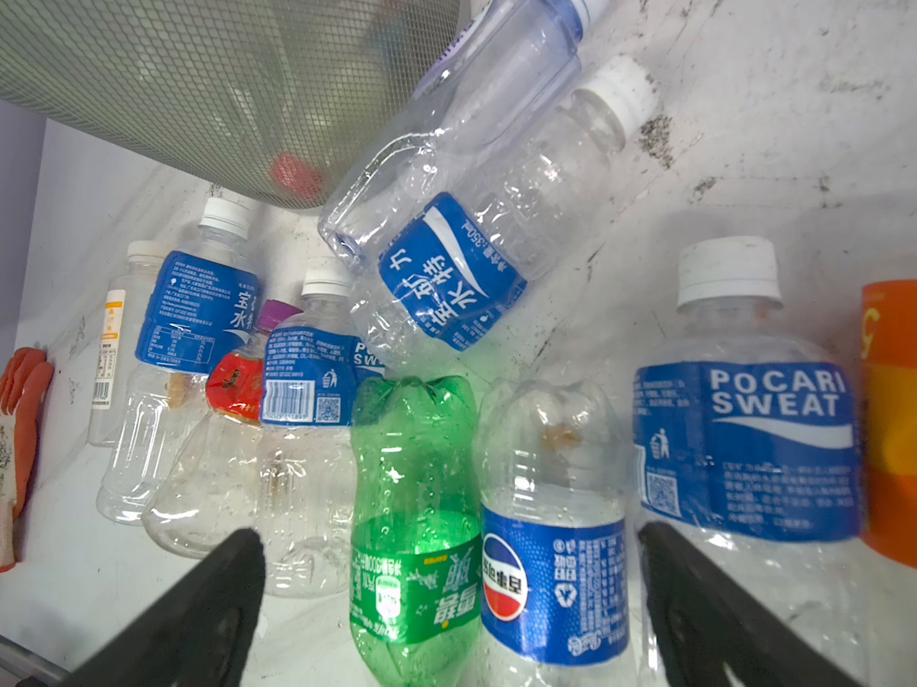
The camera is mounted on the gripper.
1. With a horizontal ruler's zero at the left edge of the photo, which has the smaller reading, the blue-labelled bottle at (554, 558) or the green bottle at (413, 496)?
the green bottle
2. If a tool sweeps the green bottle at (413, 496) leftward in the camera image, does the green bottle at (413, 496) get closer to the blue-labelled bottle at (554, 558)?
no
